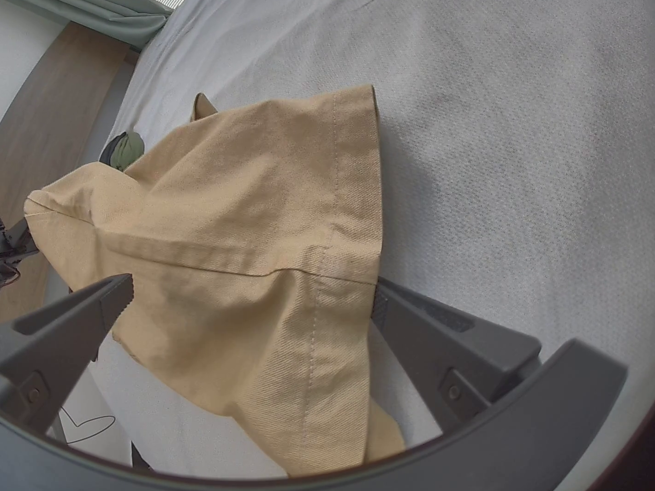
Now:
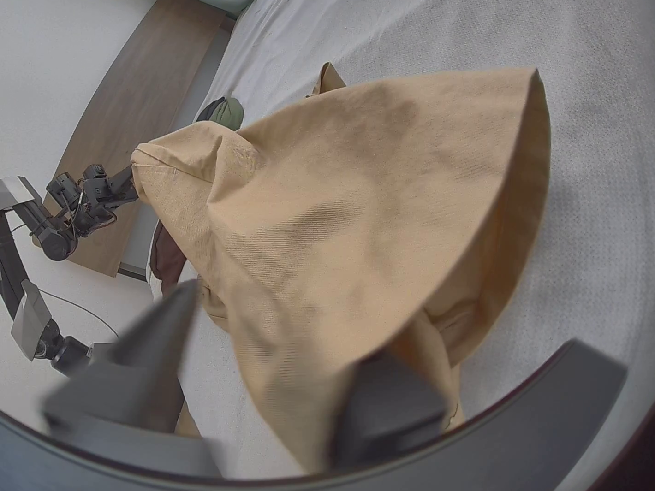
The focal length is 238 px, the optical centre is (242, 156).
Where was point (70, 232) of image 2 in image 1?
out of view
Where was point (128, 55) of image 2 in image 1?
[29, 92]
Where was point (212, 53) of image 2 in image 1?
[116, 87]
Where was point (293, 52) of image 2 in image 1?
[185, 84]
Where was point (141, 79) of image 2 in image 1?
[43, 117]
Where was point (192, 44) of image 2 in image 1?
[95, 78]
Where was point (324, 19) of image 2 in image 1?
[212, 51]
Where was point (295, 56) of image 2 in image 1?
[187, 88]
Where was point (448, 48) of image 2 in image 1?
[310, 68]
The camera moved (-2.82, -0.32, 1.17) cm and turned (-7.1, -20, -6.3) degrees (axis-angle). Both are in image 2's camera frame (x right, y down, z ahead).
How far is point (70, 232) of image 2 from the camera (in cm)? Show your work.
Match in image 1: out of view, so can't triangulate
Depth by eye ≈ 40.6 cm
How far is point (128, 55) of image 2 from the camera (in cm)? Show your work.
Match in image 1: (29, 92)
Lens distortion: too large to triangulate
Depth by eye ≈ 105.2 cm
